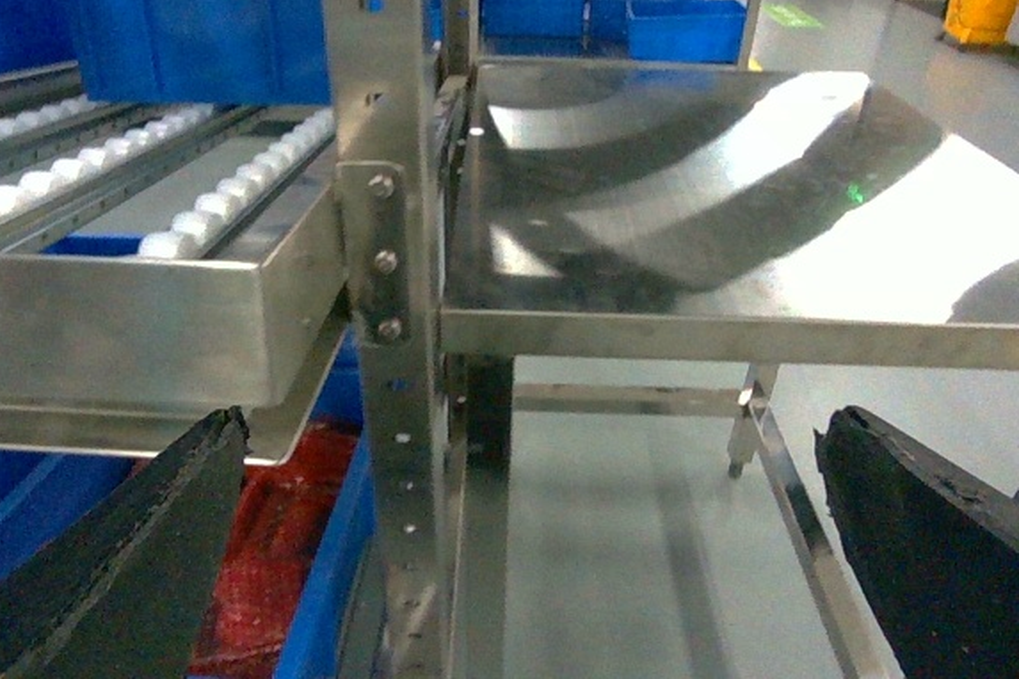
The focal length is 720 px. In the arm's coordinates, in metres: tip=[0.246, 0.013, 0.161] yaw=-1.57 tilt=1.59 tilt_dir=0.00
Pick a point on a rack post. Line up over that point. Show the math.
Rack post: pixel (386, 272)
Going straight down, the gripper lands: below the picture
Error right in the picture ≈ -0.058 m
Error up in the picture ≈ 0.293 m
Picture right, in the arm's axes = (cos(yaw), sin(yaw)) = (cos(-1.57), sin(-1.57)) = (0.001, -1.000)
Picture up, in the arm's axes = (-sin(yaw), cos(yaw)) = (1.000, 0.001)
Move = error right × picture right + error up × picture up = -0.058 × (0.001, -1.000) + 0.293 × (1.000, 0.001) = (0.293, 0.058) m
Target = tip + move = (0.246, 0.013) + (0.293, 0.058) = (0.539, 0.071) m
Length of the move = √(0.293² + 0.058²) = 0.299 m
Lined up to begin with (within 0.02 m)? 0.299 ≥ 0.02, so no
